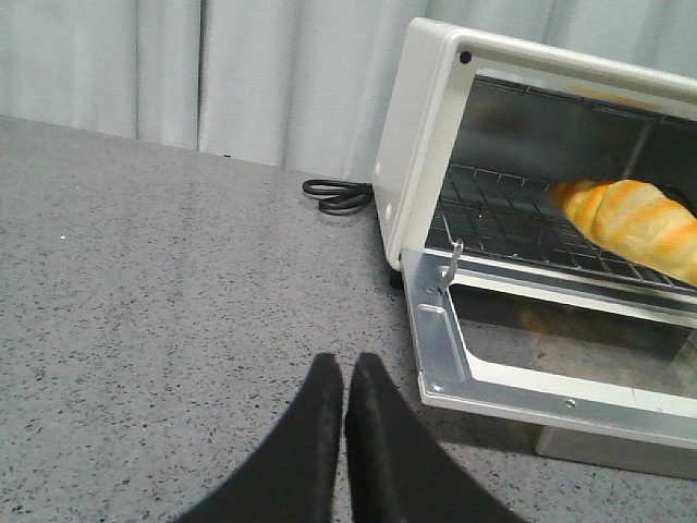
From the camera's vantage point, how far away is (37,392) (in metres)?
0.27

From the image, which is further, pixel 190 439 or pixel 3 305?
pixel 3 305

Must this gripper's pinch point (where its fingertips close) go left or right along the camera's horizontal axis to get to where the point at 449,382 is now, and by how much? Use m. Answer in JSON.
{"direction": "right", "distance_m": 0.054}

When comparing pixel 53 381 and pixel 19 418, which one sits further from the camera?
pixel 53 381

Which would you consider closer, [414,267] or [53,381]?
[53,381]

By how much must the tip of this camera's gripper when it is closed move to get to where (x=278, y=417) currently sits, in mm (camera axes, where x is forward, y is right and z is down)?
(173, -38, 62)

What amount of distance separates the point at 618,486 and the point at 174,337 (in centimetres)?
26.7

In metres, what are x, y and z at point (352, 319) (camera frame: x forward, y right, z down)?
(0.388, 0.002, 0.058)

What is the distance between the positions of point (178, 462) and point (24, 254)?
22.0 centimetres

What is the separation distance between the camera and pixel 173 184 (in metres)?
0.55

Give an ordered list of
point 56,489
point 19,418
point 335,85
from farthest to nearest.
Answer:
point 335,85, point 19,418, point 56,489

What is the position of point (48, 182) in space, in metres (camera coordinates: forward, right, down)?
(0.497, -0.276, -0.052)

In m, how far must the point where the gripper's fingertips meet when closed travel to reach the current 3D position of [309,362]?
0.23

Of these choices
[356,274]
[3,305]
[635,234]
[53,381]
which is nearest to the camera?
[53,381]

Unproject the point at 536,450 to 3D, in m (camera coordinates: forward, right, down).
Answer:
(0.302, 0.104, 0.117)

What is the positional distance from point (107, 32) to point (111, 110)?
8.7cm

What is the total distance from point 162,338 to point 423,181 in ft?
0.67

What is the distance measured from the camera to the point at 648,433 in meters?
0.28

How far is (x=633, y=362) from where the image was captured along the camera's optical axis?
411 millimetres

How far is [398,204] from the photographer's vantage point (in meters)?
0.41

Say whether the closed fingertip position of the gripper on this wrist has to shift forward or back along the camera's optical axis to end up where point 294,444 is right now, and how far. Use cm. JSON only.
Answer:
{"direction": "back", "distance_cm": 3.9}

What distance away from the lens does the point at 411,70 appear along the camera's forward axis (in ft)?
1.50

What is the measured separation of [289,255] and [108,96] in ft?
1.11

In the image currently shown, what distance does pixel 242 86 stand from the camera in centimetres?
63.1

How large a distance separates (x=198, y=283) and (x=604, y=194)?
311 millimetres

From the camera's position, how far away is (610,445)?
296 millimetres

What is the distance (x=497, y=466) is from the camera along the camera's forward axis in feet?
0.95
